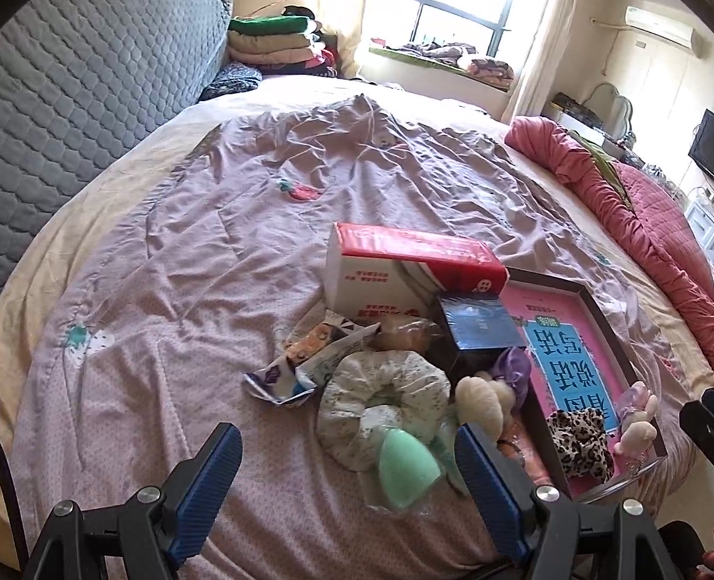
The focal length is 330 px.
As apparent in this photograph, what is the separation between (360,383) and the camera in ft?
0.791

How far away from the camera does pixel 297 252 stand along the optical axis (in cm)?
39.4

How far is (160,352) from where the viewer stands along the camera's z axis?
0.248m

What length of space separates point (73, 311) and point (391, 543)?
0.373m

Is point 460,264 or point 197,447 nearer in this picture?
point 197,447

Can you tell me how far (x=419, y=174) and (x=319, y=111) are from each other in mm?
289

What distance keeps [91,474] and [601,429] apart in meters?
0.477

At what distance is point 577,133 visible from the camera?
1.068 meters

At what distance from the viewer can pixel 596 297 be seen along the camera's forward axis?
488 millimetres

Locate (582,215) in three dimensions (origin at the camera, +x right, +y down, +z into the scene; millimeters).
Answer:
(684, -254, 818)

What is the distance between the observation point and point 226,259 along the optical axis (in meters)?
0.361

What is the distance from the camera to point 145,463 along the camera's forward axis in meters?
0.184

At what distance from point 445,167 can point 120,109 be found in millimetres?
789

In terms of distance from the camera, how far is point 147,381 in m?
0.225

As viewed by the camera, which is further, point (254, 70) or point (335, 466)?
point (254, 70)

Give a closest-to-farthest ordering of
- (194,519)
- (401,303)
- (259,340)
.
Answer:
(194,519), (259,340), (401,303)

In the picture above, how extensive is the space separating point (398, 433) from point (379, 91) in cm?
159.8

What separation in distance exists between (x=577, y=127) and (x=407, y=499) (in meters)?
3.321

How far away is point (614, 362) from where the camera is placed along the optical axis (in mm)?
363

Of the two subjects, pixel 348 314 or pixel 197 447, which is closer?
pixel 197 447

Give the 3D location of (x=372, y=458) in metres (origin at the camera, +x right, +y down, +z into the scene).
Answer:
(0.011, 0.118, 0.209)

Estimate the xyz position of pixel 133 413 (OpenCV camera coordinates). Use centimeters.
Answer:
(-18.3, 9.4, 20.8)

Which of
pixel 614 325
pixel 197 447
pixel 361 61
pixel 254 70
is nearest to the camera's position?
pixel 197 447
